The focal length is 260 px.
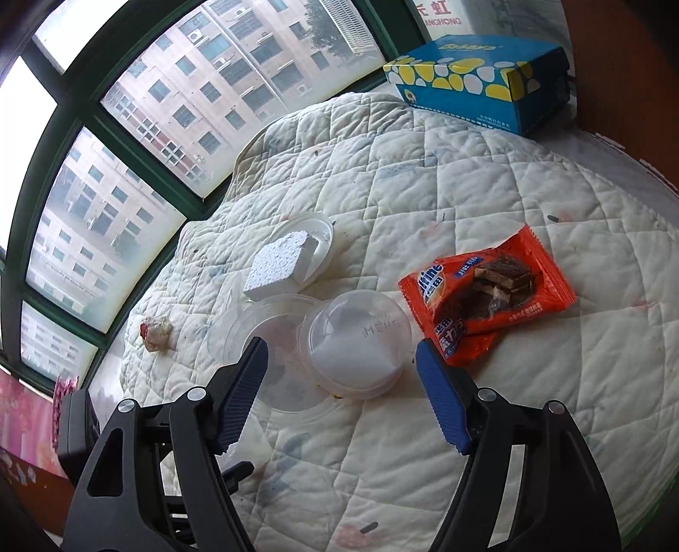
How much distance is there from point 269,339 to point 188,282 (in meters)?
0.298

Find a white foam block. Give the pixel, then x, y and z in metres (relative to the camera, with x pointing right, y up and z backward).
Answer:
(281, 265), at (-0.049, 0.007, -0.211)

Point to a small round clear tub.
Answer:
(361, 343)

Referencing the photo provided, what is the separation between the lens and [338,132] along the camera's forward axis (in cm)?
37.8

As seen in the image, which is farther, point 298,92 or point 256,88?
point 298,92

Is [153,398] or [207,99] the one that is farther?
[207,99]

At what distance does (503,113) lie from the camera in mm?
190

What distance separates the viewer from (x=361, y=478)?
13.5 centimetres

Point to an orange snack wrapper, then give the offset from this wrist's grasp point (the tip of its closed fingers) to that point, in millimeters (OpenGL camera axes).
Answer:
(487, 293), offset (85, 25, -8)

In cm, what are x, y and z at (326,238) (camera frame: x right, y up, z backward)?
(-1.5, 3.3, -24.4)

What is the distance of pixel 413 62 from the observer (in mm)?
250

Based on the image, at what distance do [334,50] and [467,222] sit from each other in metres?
0.533

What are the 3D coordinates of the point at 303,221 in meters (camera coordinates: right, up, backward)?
(-0.042, 0.058, -0.281)

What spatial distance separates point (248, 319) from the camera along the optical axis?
0.643ft

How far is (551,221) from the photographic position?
15.0 centimetres

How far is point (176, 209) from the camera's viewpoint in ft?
1.661

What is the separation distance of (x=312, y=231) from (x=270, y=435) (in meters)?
0.200

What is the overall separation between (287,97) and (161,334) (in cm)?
53.0

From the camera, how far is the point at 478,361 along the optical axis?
139 millimetres
